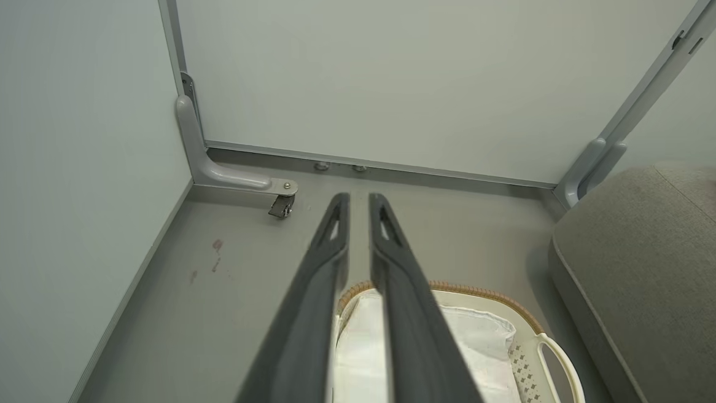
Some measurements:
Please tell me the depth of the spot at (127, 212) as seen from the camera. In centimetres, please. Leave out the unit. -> 38.5
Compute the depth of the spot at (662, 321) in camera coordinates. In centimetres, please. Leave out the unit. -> 39.7
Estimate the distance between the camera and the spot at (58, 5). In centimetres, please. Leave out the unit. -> 22.9
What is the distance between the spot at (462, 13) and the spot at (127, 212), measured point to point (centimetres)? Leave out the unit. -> 62.9
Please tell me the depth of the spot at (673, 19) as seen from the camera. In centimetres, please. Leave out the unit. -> 54.1
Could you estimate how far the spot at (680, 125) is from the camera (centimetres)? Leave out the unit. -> 71.0
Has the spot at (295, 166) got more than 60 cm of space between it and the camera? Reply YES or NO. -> YES
